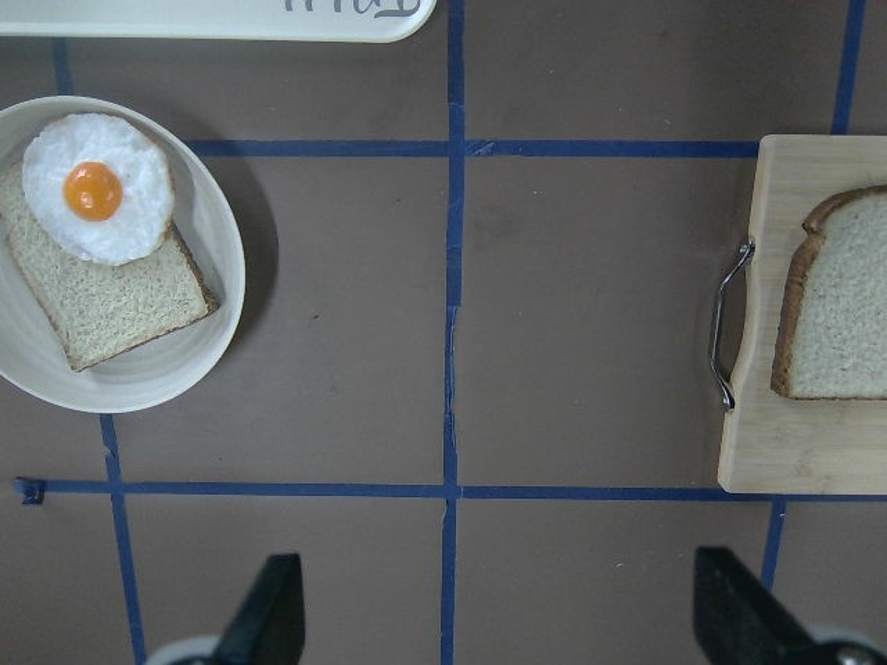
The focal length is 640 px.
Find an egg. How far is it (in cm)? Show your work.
Location: (97, 183)
Edge pixels: (42, 130), (158, 245)
Span in the image = √((158 - 42)² + (245 - 130)²) = 163 px
Real span ≈ 9.5 cm
Distance from the camera = focal length · real span / span in the image = 640 · 9.5 / 163 = 37.3 cm
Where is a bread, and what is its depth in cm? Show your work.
Location: (829, 356)
Edge pixels: (828, 198), (828, 398)
Span in the image = 398 - 198 = 200 px
Real span ≈ 12.7 cm
Distance from the camera = focal length · real span / span in the image = 640 · 12.7 / 200 = 40.6 cm
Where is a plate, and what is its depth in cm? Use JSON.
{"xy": [148, 374], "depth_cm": 43.3}
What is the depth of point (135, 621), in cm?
49.7
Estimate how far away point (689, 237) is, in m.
0.42
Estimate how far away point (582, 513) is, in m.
0.47
